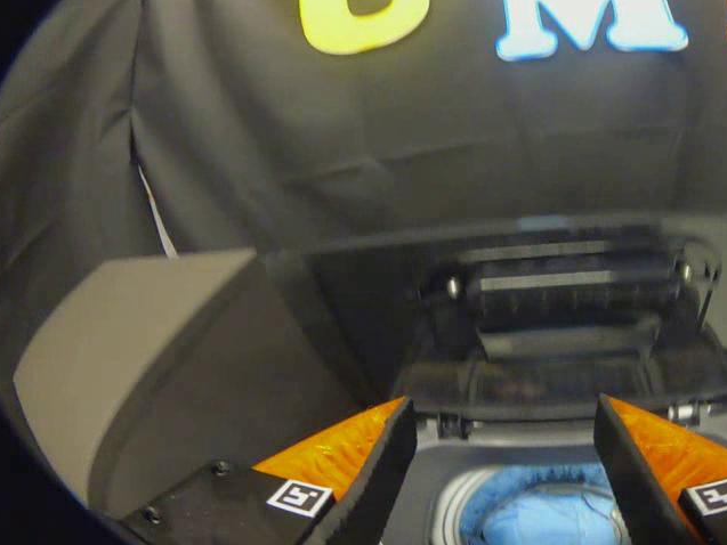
A string stretched from the spot at [242, 403] to the spot at [237, 70] would measure 78.5 cm.
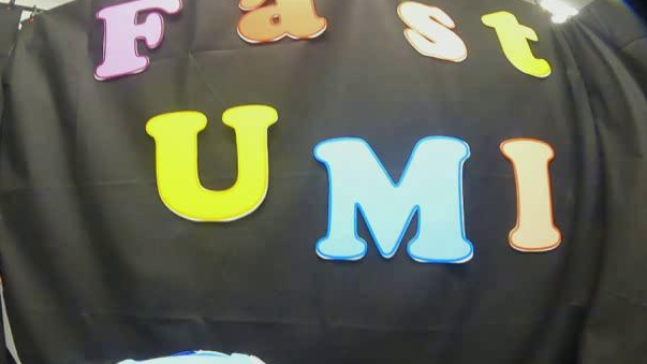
A string stretched from the spot at [76, 296] to the spot at [166, 228] would measure 33.8 cm.
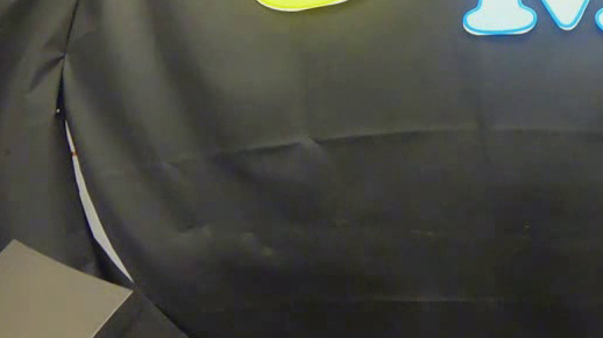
A string stretched from the spot at [169, 304] to the spot at [222, 194] would measure 39.0 cm.
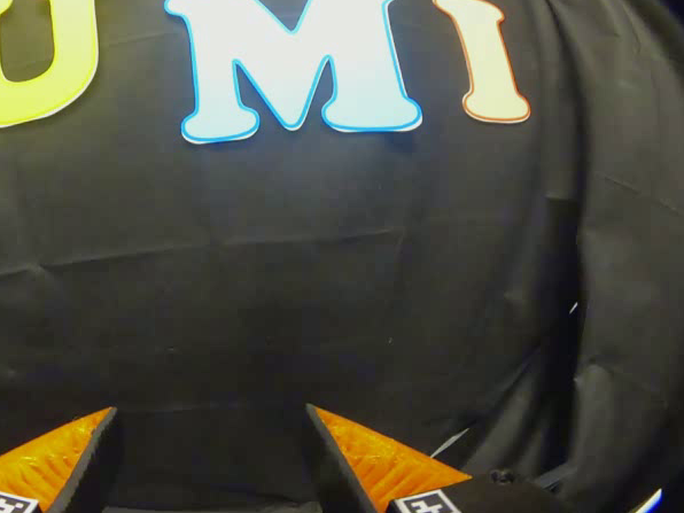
A string stretched from the spot at [13, 54] to the spot at [413, 219] would measure 72.5 cm.
